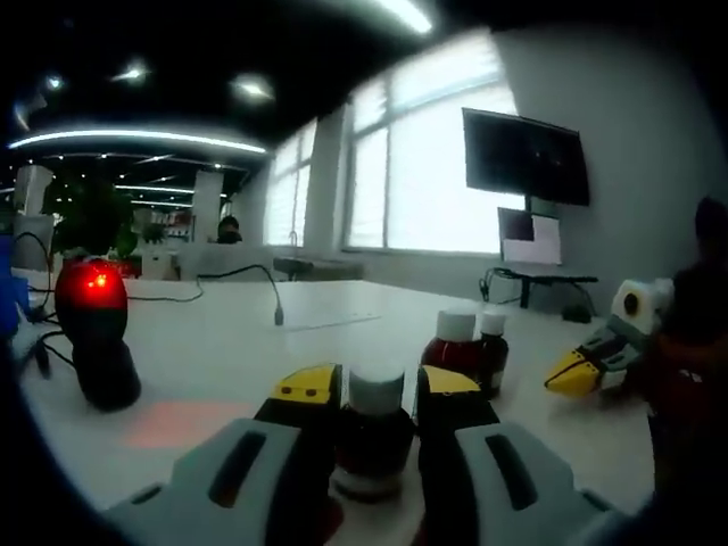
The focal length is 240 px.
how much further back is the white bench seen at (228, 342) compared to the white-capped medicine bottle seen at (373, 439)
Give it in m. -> My estimate is 0.22 meters.
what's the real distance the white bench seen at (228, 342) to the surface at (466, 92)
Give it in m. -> About 2.02 meters, straight-line.
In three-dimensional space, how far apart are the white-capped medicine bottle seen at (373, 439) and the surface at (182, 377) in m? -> Roughly 0.24 meters in a straight line.
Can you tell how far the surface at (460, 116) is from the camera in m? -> I'd say 1.46 meters.
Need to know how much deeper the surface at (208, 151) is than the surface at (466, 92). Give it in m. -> Looks like 1.88 meters.
